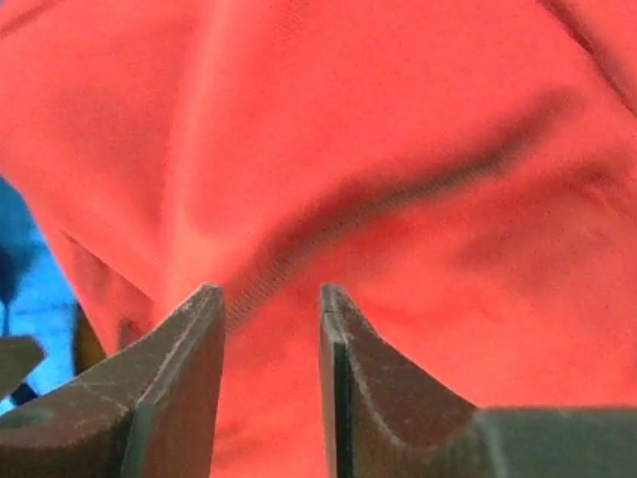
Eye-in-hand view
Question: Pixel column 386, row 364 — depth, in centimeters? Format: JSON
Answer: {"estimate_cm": 9.6}

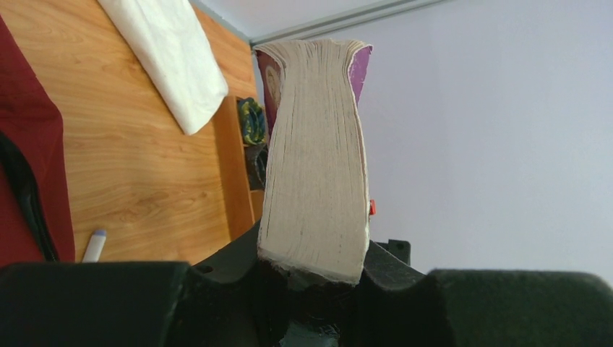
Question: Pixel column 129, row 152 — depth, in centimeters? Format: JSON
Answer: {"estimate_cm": 37.5}

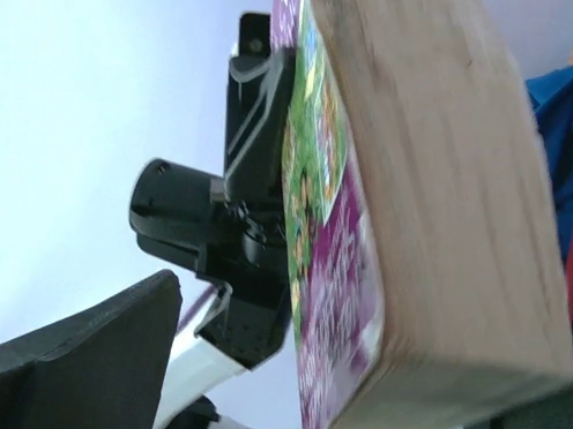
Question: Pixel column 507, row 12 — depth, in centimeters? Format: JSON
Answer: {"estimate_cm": 71.3}

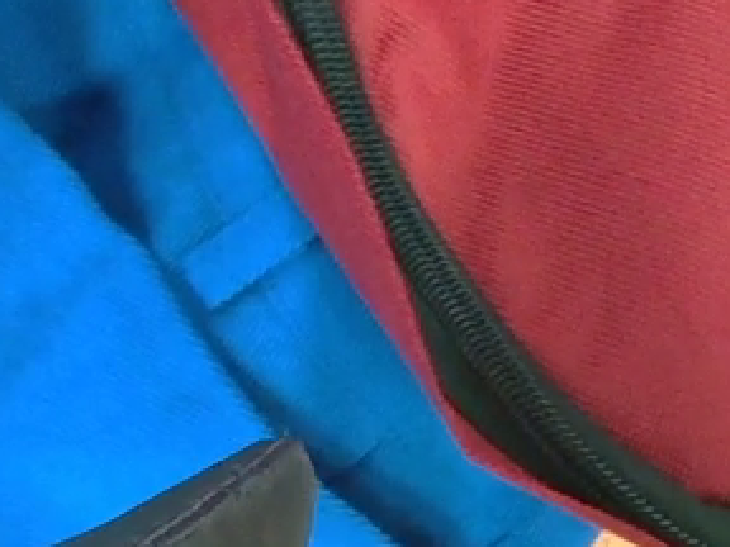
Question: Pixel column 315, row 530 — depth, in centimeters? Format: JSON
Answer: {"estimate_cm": 22.2}

